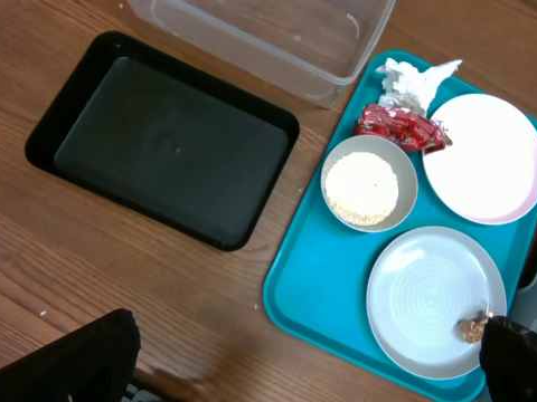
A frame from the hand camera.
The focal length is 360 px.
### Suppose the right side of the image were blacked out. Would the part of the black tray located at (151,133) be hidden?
no

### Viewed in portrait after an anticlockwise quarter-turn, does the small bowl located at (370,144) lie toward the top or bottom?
top

